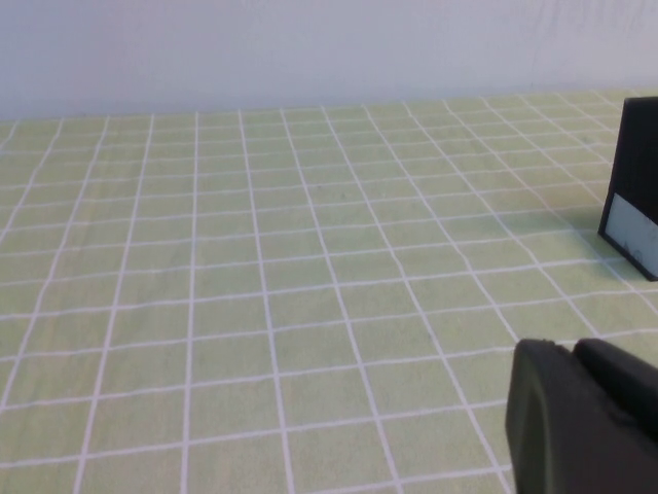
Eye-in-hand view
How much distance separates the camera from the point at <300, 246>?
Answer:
~53.5 centimeters
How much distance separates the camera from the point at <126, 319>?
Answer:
~45.1 centimeters
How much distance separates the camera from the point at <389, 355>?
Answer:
~41.9 centimeters
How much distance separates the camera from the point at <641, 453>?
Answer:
~7.1 centimeters
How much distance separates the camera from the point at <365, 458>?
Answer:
~34.8 centimeters
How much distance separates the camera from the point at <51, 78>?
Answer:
~75.6 centimeters
